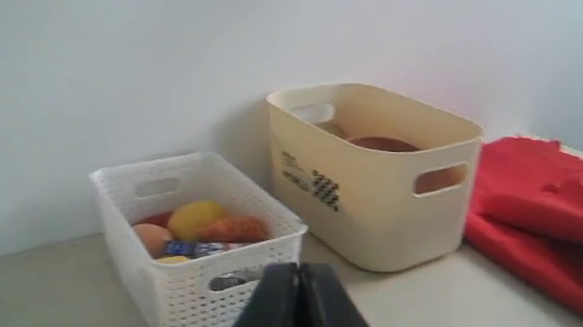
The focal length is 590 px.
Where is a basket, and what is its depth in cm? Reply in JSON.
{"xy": [187, 314], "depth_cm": 48.5}
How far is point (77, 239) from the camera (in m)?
0.654
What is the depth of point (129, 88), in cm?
62.9
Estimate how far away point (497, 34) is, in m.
0.921
